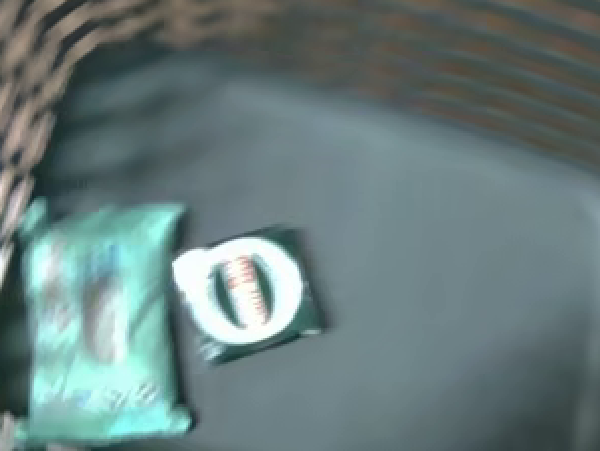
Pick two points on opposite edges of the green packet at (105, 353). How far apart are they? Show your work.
Physical size ~ 12.1 cm
Edges: (105, 211), (105, 441)
Size in pixels = 441 - 211 = 230 px
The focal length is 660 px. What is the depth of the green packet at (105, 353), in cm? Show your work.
Depth = focal length * physical size / size in pixels = 660 * 12.1 / 230 = 34.7 cm
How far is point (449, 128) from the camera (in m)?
0.40
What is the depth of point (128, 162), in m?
0.37
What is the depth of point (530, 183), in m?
0.42
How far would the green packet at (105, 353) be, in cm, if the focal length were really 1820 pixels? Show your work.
Depth = focal length * physical size / size in pixels = 1820 * 12.1 / 230 = 95.7 cm
